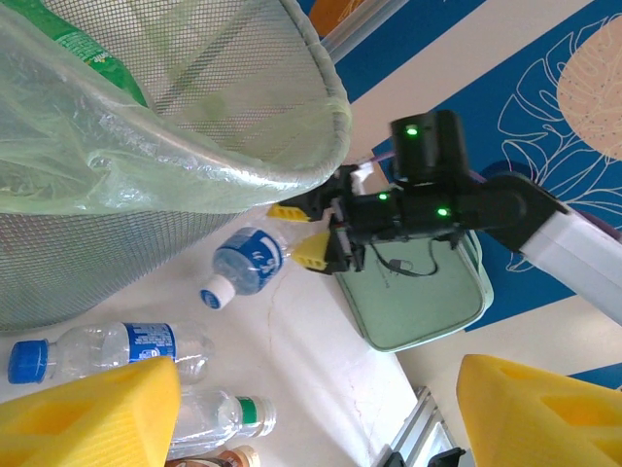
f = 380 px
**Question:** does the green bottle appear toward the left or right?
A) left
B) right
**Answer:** A)

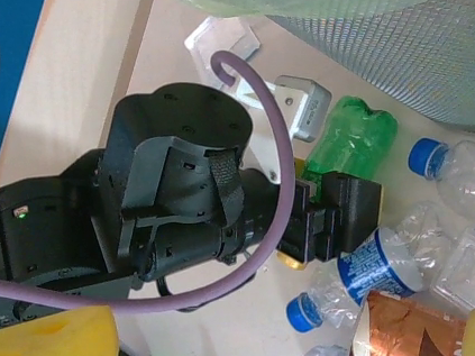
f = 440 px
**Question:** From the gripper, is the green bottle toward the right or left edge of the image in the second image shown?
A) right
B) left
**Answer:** A)

